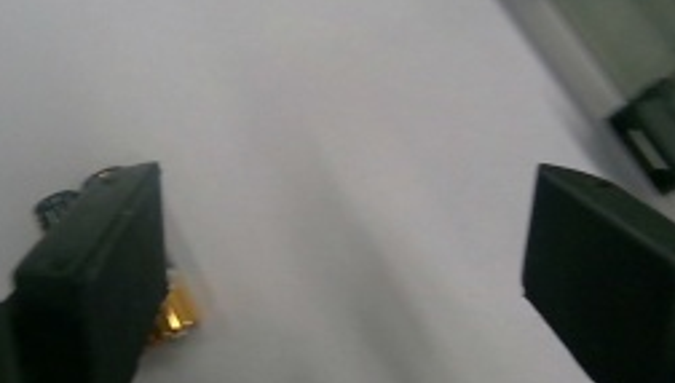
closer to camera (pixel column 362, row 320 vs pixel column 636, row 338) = pixel column 636, row 338
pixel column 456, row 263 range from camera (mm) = 167
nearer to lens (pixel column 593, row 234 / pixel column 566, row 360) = pixel column 593, row 234
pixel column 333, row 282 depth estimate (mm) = 164
